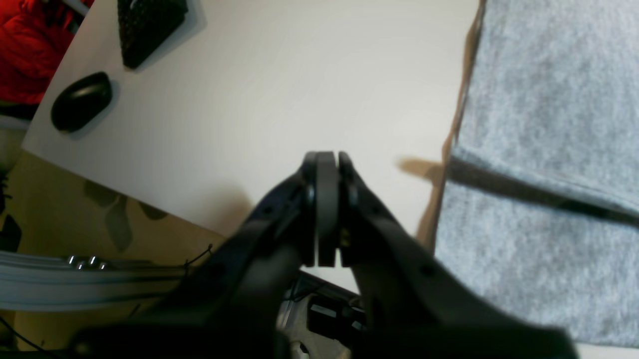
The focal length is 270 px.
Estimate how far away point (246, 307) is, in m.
0.064
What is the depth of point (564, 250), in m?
0.152
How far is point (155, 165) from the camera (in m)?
0.333
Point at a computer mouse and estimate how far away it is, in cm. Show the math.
Position in the image: (81, 101)
Opposite edges: (69, 86), (94, 116)
Span in the image = √((94 - 69)² + (116 - 86)²) = 39 px
Actual span ≈ 6.3 cm
Depth = focal length × actual span / span in the image = 270 × 6.3 / 39 = 43.6 cm
